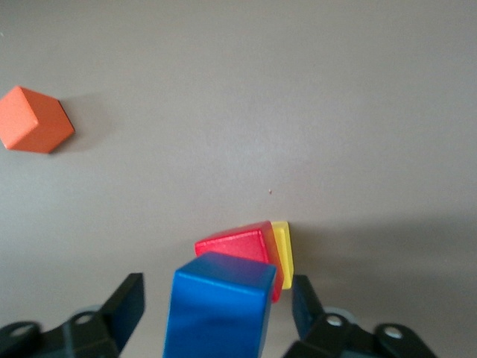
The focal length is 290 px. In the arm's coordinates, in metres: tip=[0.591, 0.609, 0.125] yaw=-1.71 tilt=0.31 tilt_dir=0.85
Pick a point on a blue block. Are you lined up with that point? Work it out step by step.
Blue block: pixel (220, 294)
Going straight down, the gripper lands at: (221, 285)
Offset right in the image ≈ 0.009 m
Offset up in the image ≈ 0.003 m
Image right, in the arm's axes = (cos(yaw), sin(yaw)) = (cos(-1.71), sin(-1.71)) = (-0.139, -0.990)
Image up, in the arm's axes = (-sin(yaw), cos(yaw)) = (0.990, -0.139)
Move = offset right × image right + offset up × image up = 0.009 × (-0.139, -0.990) + 0.003 × (0.990, -0.139) = (0.002, -0.009) m
Target = tip + move = (0.591, 0.609) + (0.002, -0.009) = (0.593, 0.600) m
Length of the move = √(0.002² + (-0.009)²) = 0.009 m
Lined up (within 0.02 m)? 0.009 < 0.02, so yes
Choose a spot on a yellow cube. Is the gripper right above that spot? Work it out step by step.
Yellow cube: pixel (280, 227)
Going straight down, the gripper lands at: (221, 285)
Offset right in the image ≈ 0.024 m
Offset up in the image ≈ 0.025 m
Image right, in the arm's axes = (cos(yaw), sin(yaw)) = (cos(-1.71), sin(-1.71)) = (-0.139, -0.990)
Image up, in the arm's axes = (-sin(yaw), cos(yaw)) = (0.990, -0.139)
Move = offset right × image right + offset up × image up = 0.024 × (-0.139, -0.990) + 0.025 × (0.990, -0.139) = (0.021, -0.027) m
Target = tip + move = (0.591, 0.609) + (0.021, -0.027) = (0.612, 0.582) m
Length of the move = √(0.021² + (-0.027)²) = 0.034 m
Lined up (within 0.02 m)? 0.034 ≥ 0.02, so no
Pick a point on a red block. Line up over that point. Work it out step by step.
Red block: pixel (250, 242)
Going straight down, the gripper lands at: (221, 285)
Offset right in the image ≈ 0.011 m
Offset up in the image ≈ 0.021 m
Image right, in the arm's axes = (cos(yaw), sin(yaw)) = (cos(-1.71), sin(-1.71)) = (-0.139, -0.990)
Image up, in the arm's axes = (-sin(yaw), cos(yaw)) = (0.990, -0.139)
Move = offset right × image right + offset up × image up = 0.011 × (-0.139, -0.990) + 0.021 × (0.990, -0.139) = (0.019, -0.014) m
Target = tip + move = (0.591, 0.609) + (0.019, -0.014) = (0.610, 0.595) m
Length of the move = √(0.019² + (-0.014)²) = 0.024 m
Already lined up (within 0.02 m)? 0.024 ≥ 0.02, so no
